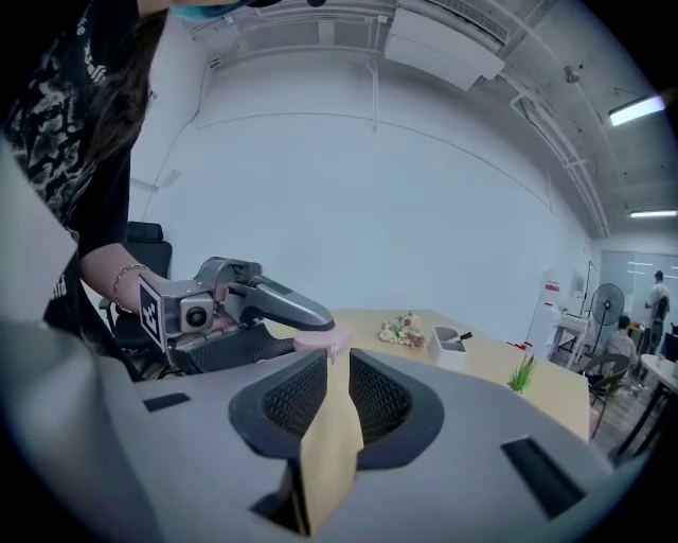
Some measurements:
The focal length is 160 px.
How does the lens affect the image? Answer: Strong fisheye distortion with dark corners
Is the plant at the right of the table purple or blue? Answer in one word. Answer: Green
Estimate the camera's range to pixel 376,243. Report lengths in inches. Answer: around 41.1 in
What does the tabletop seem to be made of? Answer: The tabletop seems to be made of light-coloured wood or a wood-look laminate.
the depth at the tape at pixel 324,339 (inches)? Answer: around 5.0 in
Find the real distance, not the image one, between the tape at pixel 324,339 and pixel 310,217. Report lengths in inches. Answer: around 39.4 in
